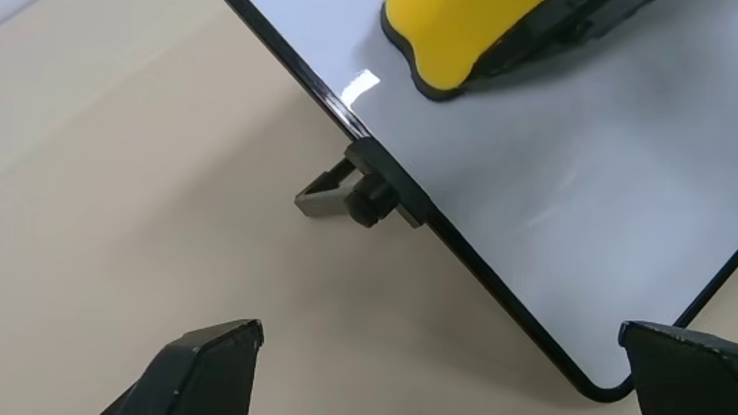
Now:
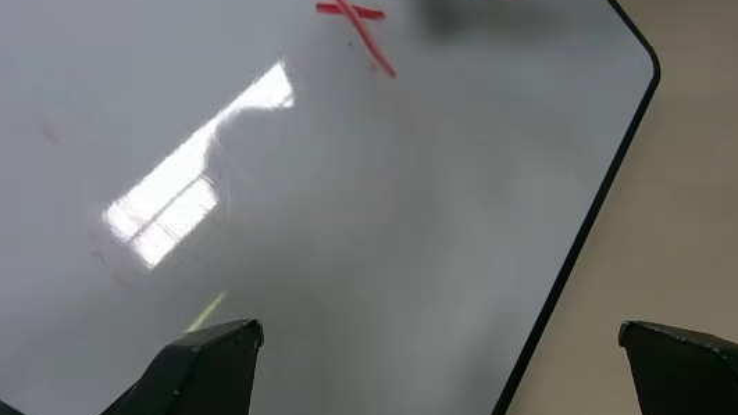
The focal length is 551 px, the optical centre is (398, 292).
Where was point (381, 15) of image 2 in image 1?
out of view
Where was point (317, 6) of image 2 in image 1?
out of view
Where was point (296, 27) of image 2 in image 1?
out of view
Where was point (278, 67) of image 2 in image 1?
out of view
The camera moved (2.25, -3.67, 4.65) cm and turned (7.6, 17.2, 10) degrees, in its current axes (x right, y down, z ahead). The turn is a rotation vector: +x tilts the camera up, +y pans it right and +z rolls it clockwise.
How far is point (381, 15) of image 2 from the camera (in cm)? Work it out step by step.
Same point in image 1: out of view, so can't triangulate
Depth ~ 18.4 cm
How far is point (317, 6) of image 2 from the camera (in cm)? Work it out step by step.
Same point in image 1: out of view, so can't triangulate
Depth ~ 17.2 cm
